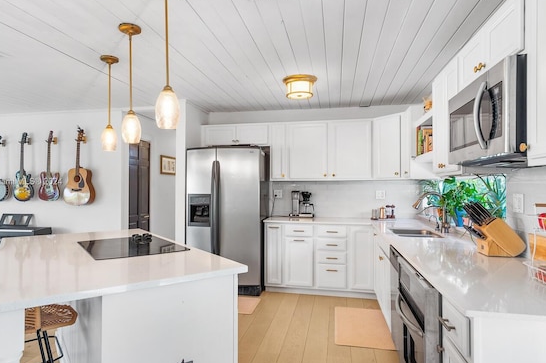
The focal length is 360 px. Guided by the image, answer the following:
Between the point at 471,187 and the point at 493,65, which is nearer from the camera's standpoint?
the point at 493,65

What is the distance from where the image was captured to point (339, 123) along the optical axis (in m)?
4.50

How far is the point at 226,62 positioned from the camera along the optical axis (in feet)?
10.1

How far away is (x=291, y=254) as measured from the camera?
4299 millimetres

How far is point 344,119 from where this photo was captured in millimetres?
4637

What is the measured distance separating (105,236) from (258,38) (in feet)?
6.28

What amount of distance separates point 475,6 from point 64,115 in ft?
16.2

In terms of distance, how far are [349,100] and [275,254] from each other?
2121 millimetres

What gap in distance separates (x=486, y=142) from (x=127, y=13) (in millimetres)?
2123

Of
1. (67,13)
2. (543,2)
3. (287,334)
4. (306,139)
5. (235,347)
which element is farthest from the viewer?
(306,139)

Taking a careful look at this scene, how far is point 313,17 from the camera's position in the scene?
2278 millimetres

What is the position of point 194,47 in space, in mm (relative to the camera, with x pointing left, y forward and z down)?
(603, 2720, -1025)

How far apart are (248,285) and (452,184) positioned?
2448 millimetres

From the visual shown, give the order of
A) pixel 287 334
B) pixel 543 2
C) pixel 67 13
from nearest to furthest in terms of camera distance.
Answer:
pixel 543 2
pixel 67 13
pixel 287 334

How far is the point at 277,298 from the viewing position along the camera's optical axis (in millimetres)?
4146

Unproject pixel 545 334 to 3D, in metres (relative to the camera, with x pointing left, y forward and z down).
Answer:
(-0.90, 1.24, 0.51)

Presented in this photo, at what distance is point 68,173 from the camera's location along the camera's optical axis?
15.7ft

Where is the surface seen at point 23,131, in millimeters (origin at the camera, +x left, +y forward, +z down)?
(3583, 4982, -717)

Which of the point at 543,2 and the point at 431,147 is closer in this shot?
the point at 543,2

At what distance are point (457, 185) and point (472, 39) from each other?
1.65 metres

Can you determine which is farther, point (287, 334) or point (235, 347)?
point (287, 334)

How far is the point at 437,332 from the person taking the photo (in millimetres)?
1628

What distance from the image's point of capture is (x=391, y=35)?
259 cm
